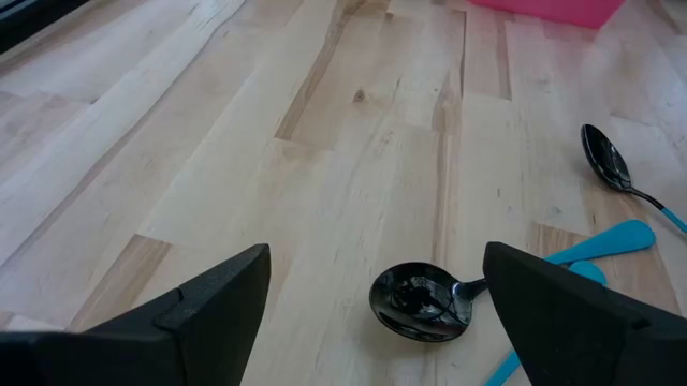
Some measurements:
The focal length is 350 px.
Answer left or right: which side of the black-bowled spoon located at (x=604, y=159) is the hand on in the photo? Answer: left
Which side of the image should the blue handle located at (x=667, y=212) move toward to become horizontally centred? Answer: left
Suppose the gripper extends 0.06 meters forward. Do the fingertips end up short of the point level with the blue handle located at (x=667, y=212)? Answer: yes
